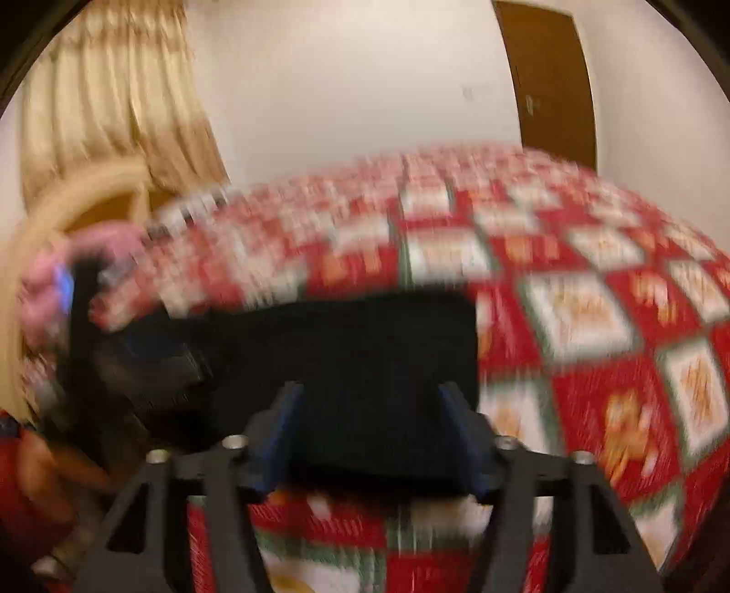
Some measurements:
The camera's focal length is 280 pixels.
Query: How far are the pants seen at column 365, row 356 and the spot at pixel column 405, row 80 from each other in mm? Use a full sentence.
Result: From the pants seen at column 365, row 356 to the spot at pixel column 405, row 80 it is 2452 mm.
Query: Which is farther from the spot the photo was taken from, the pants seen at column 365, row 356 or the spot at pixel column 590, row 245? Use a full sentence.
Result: Of the pants seen at column 365, row 356 and the spot at pixel column 590, row 245, the camera is farther from the spot at pixel column 590, row 245.
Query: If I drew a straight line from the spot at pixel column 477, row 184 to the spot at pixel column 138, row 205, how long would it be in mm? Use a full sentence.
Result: distance from the spot at pixel column 477, row 184 to the spot at pixel column 138, row 205 is roughly 1564 mm
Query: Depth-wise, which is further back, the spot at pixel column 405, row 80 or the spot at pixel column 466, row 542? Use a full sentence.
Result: Checking the spot at pixel column 405, row 80 against the spot at pixel column 466, row 542, the farther from the camera turns out to be the spot at pixel column 405, row 80.
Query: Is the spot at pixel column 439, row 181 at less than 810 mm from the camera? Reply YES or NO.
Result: YES
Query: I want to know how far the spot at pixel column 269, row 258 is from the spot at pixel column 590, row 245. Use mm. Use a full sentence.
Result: A straight line from the spot at pixel column 269, row 258 to the spot at pixel column 590, row 245 would be 435 mm long.
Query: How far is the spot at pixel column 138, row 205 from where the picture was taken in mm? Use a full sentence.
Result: From where the picture was taken, the spot at pixel column 138, row 205 is about 1027 mm away.
